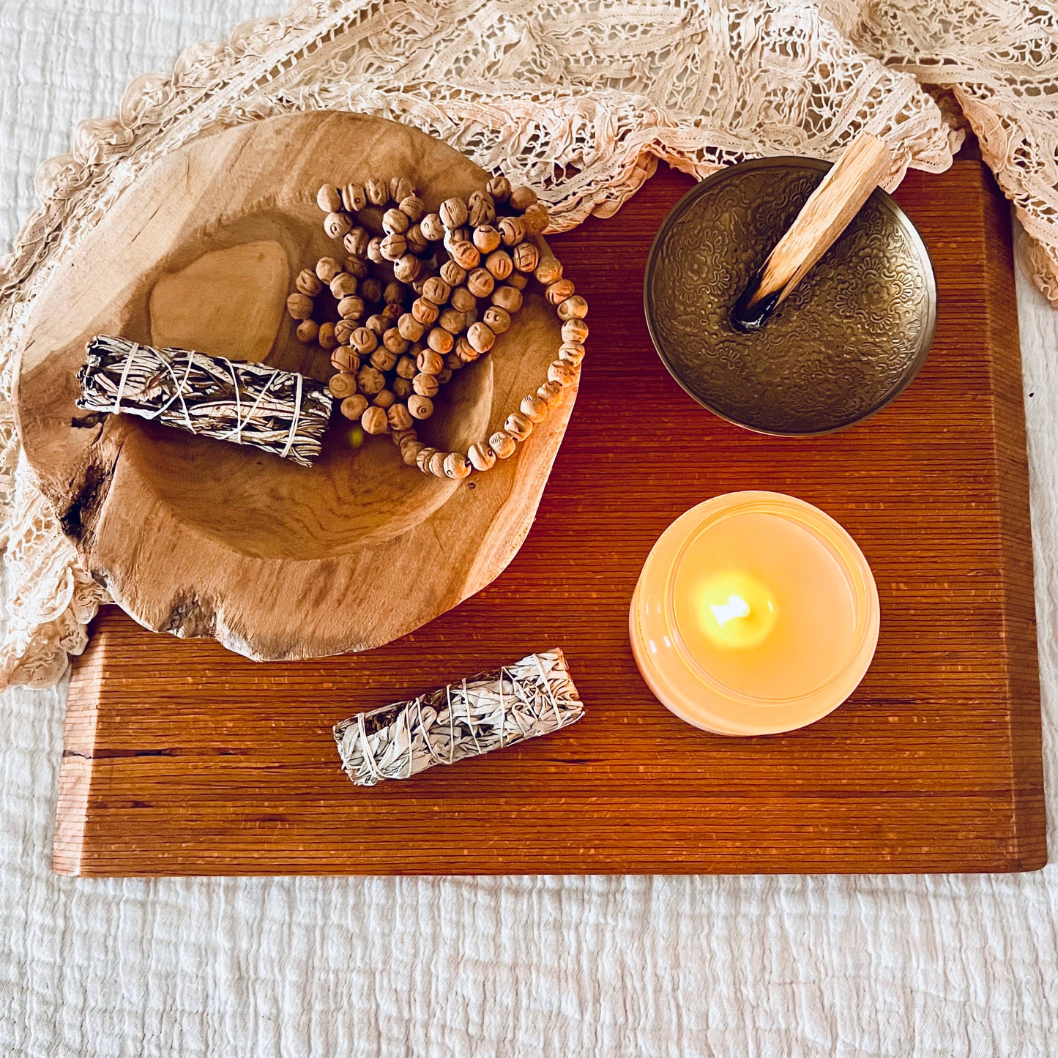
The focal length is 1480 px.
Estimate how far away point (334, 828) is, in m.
0.608
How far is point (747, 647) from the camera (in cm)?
58.4
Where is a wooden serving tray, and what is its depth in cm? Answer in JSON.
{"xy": [573, 591], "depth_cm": 61.6}
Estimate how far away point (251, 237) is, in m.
0.577
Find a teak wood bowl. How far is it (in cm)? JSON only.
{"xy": [244, 498], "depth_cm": 57.7}
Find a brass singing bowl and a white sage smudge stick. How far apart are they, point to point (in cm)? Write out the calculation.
Brass singing bowl: at (810, 327), depth ≈ 60.0 cm
White sage smudge stick: at (206, 396), depth ≈ 55.7 cm
Offset across the image ≈ 23.8 cm
Depth offset = 60.0 − 55.7 = 4.3 cm
Straight-line distance = √(offset across the image² + depth offset²) = √(23.8² + 4.3²) = 24.2 cm
